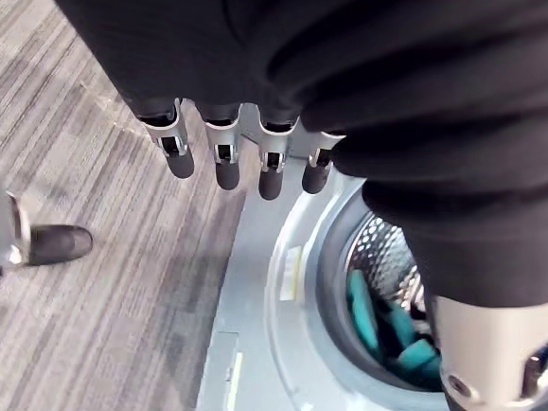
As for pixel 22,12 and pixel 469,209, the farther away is pixel 22,12.
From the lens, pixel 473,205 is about 0.069 m away.
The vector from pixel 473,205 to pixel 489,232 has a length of 0.008 m.
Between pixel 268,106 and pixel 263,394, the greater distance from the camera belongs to pixel 263,394.
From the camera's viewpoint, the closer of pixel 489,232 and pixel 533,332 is pixel 489,232.
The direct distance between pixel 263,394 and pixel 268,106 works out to 0.461 m.
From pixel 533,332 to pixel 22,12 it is 0.865 m.
